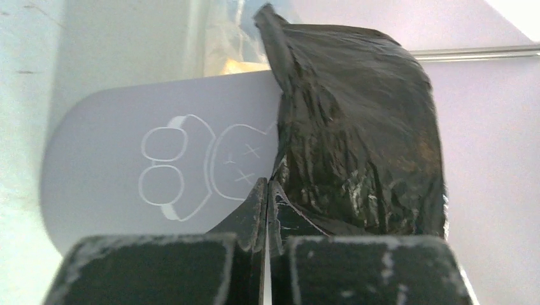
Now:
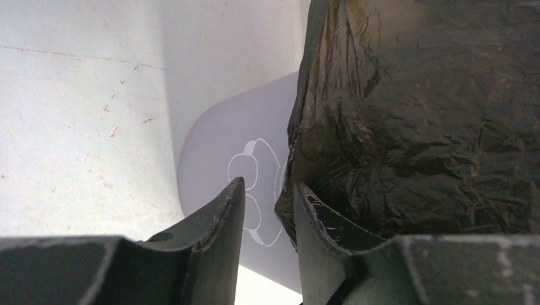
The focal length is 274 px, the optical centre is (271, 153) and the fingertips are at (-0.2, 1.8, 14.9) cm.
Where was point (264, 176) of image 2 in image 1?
[194, 148]
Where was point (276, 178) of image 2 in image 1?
[209, 149]
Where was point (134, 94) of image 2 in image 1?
[17, 34]
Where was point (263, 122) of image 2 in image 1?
[193, 101]
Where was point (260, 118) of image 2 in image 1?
[191, 98]
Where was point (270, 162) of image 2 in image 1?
[203, 136]
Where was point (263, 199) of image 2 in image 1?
[189, 171]
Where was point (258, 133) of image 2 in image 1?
[188, 109]
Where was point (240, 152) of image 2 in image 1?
[163, 125]
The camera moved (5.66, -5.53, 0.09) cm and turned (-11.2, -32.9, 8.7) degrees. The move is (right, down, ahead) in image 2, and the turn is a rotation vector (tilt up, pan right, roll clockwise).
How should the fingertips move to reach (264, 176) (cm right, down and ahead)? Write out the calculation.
Same point in image 1: (194, 148)
Lens distortion: small
Without the rotation = (194, 148) rotated by (11.2, 32.9, -8.7) degrees = (352, 92)
Shift in x = 352 - 264 = 88 px
Pixels from centre = 352 - 271 = 81 px
Depth = (focal length * move right - pixels from centre * move ahead) / shift = (274 * 5.66 - 81 * 0.09) / 88 = (1550.84 - 7.29) / 88 = 1543.55 / 88 = 17.5 cm
Right of the camera = (x - centre x) * depth / focal length = (264 - 271) * 17.5 / 274 = -0.4 cm
Down from the camera = (y - centre y) * depth / focal length = (176 - 153) * 17.5 / 274 = 1.5 cm
From the fingertips = (right, down, depth) - fingertips = (-0.4, 1.5, 17.5) - (-0.2, 1.8, 14.9) = (-0.2, -0.3, 2.6) cm
Would closing now pinch that exact spot? no
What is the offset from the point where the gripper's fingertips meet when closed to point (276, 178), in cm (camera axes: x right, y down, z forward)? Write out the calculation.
Same point in image 1: (209, 149)
Lens distortion: small
Without the rotation = (209, 149) rotated by (11.2, 32.9, -8.7) degrees = (367, 89)
Shift in x = 367 - 276 = 91 px
Pixels from centre = 367 - 271 = 96 px
Depth = (focal length * move right - pixels from centre * move ahead) / shift = (274 * 5.66 - 96 * 0.09) / 91 = (1550.84 - 8.64) / 91 = 1542.2 / 91 = 16.9 cm
Right of the camera = (x - centre x) * depth / focal length = (276 - 271) * 16.9 / 274 = 0.3 cm
Down from the camera = (y - centre y) * depth / focal length = (178 - 153) * 16.9 / 274 = 1.5 cm
From the fingertips = (right, down, depth) - fingertips = (0.3, 1.5, 16.9) - (-0.2, 1.8, 14.9) = (0.5, -0.3, 2.0) cm
Would closing now pinch that exact spot? maybe
